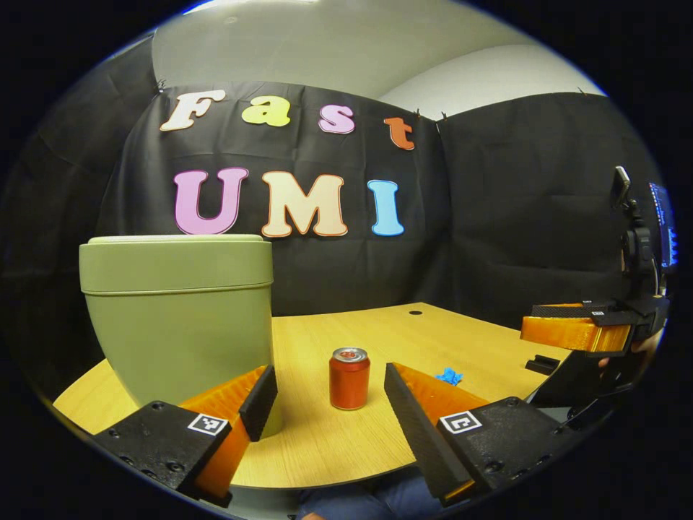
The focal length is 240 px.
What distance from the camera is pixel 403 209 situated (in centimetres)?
97.6

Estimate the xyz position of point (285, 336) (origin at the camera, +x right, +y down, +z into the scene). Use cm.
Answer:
(-16.8, 24.3, 58.9)

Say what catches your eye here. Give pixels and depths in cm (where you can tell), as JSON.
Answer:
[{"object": "wooden table", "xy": [333, 448]}, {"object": "pop can", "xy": [349, 378], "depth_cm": 26.7}, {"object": "green garbage bin", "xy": [177, 317], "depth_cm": 14.2}]

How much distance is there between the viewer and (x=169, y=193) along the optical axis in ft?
1.96

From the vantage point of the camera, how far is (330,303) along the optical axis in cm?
85.6

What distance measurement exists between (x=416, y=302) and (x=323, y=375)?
2.305 feet

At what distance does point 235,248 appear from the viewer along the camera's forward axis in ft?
0.56

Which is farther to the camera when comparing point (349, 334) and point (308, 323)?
point (308, 323)

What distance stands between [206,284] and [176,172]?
0.78 m

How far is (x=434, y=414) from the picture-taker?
0.245 ft

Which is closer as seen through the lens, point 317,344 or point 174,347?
point 174,347

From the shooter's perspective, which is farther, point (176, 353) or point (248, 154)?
point (248, 154)

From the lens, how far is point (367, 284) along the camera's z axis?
909 mm

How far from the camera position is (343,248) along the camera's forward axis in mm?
874

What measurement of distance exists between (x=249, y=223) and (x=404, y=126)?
3.221ft

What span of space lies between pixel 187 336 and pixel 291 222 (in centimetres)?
68.5

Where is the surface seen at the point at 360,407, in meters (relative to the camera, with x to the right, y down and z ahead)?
(0.026, 0.255, 0.281)

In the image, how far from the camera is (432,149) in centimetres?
102.2
